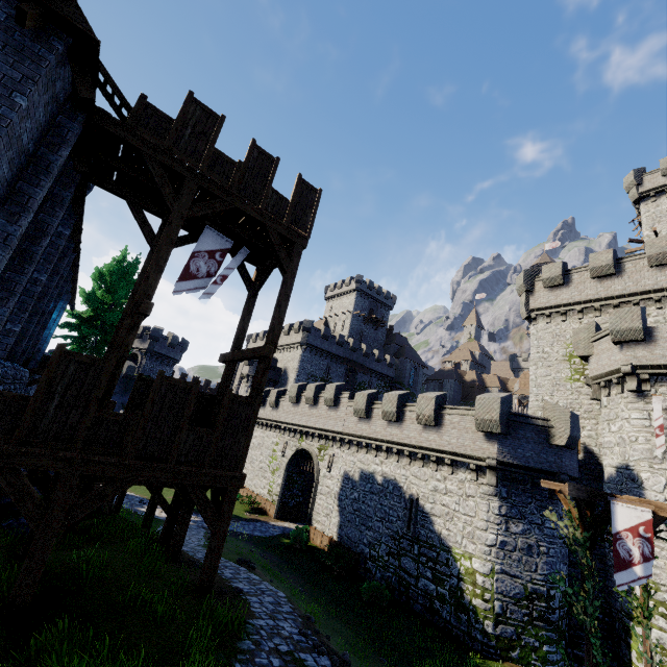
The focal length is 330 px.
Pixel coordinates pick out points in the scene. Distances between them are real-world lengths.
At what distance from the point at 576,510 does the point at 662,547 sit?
9.91 m

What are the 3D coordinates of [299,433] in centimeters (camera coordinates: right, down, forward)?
(-320, 939, 3147)

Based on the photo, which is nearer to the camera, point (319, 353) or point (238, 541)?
point (238, 541)

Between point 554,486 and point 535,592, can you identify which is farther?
point 535,592

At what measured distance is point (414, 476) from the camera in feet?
68.5

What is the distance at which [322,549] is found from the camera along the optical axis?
22141mm

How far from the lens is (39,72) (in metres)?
6.24

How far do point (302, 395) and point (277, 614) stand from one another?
935 inches

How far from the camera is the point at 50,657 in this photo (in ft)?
18.3

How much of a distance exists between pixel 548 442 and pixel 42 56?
22545mm

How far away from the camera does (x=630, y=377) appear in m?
17.5

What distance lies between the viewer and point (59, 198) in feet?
33.1

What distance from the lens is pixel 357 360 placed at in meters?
55.2

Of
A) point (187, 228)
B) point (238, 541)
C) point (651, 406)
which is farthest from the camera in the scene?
point (238, 541)

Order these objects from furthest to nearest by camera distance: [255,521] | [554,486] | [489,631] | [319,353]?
[319,353] > [255,521] > [489,631] > [554,486]

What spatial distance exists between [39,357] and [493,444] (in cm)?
2863

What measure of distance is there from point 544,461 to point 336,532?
15.1 meters

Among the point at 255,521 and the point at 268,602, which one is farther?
the point at 255,521

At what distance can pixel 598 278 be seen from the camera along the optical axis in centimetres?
2319

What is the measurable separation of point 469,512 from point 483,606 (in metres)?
3.91

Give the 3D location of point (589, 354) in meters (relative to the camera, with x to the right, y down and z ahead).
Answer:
(15.79, 1.32, 20.58)

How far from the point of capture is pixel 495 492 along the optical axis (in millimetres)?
17141

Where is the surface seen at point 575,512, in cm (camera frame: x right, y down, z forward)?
(727, 536, 1000)
